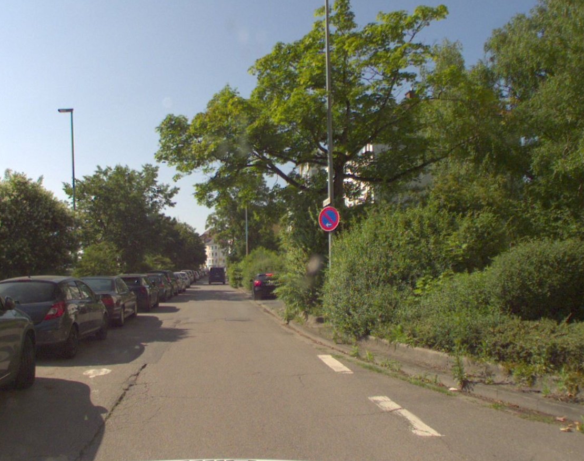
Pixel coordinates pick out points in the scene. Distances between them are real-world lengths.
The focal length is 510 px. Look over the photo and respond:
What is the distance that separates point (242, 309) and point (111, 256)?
9.57 metres

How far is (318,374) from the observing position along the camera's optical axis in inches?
290

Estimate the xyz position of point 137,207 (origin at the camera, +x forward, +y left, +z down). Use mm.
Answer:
(28730, 9165, -1336)

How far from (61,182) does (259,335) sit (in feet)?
79.1

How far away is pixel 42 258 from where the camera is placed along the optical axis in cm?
1231

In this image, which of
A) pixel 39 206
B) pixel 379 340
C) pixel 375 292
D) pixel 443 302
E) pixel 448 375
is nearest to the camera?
pixel 448 375

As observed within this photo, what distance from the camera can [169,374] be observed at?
7194mm

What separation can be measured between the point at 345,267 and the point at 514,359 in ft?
15.5

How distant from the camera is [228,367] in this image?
7.80m

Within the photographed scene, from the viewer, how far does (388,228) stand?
11.4 meters

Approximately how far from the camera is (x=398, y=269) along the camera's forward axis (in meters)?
10.2

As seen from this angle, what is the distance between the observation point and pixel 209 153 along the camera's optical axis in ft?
46.7

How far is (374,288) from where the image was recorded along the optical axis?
33.5 feet

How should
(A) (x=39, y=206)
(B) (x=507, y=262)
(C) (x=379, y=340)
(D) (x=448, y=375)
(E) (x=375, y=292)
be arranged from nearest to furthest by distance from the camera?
(D) (x=448, y=375) → (B) (x=507, y=262) → (C) (x=379, y=340) → (E) (x=375, y=292) → (A) (x=39, y=206)

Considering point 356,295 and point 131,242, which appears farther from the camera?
point 131,242

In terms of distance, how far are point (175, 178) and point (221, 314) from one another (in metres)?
5.00

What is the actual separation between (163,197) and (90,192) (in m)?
5.05

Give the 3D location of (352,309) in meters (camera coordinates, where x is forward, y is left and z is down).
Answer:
(10.18, -1.07, 1.53)

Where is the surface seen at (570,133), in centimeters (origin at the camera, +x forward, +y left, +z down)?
(2189, -1027, -356)

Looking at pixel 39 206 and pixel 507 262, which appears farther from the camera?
pixel 39 206

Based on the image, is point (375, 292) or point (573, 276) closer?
point (573, 276)

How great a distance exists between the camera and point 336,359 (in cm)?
868

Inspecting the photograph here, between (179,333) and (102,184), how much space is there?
66.1 ft
